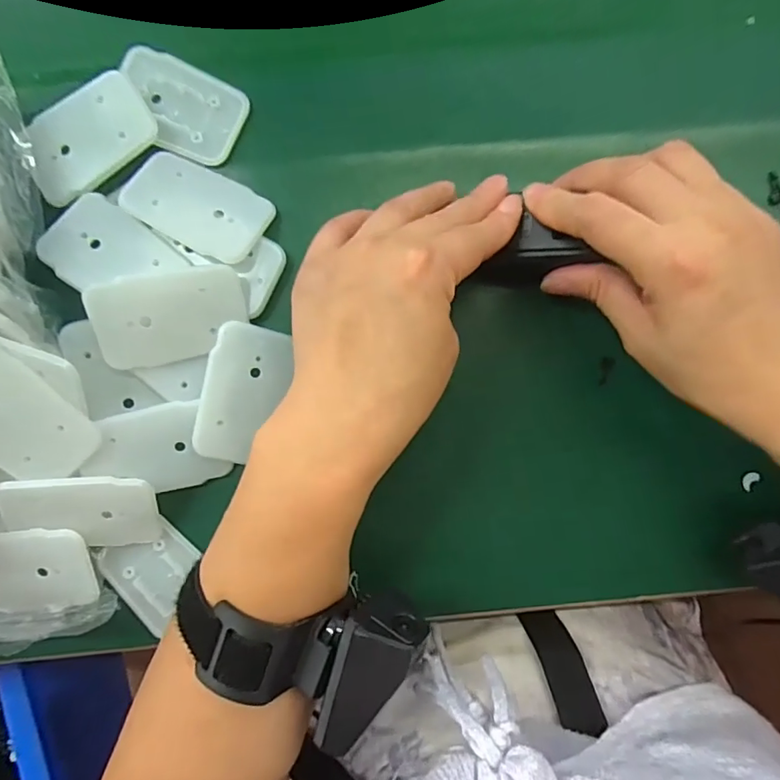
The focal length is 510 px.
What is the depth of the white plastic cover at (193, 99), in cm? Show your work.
Opposite edges: (119, 66), (243, 128)
Real size ≈ 7.0 cm
Size in the image = sqrt((243 - 119)^2 + (128 - 66)^2) = 139 px
Depth = focal length * real size / size in the image = 510 * 7.0 / 139 = 25.7 cm
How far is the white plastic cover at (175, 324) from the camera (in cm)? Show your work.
Opposite edges: (94, 333), (245, 297)
Real size ≈ 7.5 cm
Size in the image = sqrt((245 - 94)^2 + (333 - 297)^2) = 155 px
Depth = focal length * real size / size in the image = 510 * 7.5 / 155 = 24.7 cm
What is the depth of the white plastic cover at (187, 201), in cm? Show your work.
Opposite edges: (137, 171), (259, 240)
Real size ≈ 7.0 cm
Size in the image = sqrt((259 - 137)^2 + (240 - 171)^2) = 140 px
Depth = focal length * real size / size in the image = 510 * 7.0 / 140 = 25.5 cm
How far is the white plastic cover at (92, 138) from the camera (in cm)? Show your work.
Opposite edges: (35, 179), (148, 106)
Real size ≈ 6.6 cm
Size in the image = sqrt((148 - 35)^2 + (179 - 106)^2) = 135 px
Depth = focal length * real size / size in the image = 510 * 6.6 / 135 = 24.9 cm
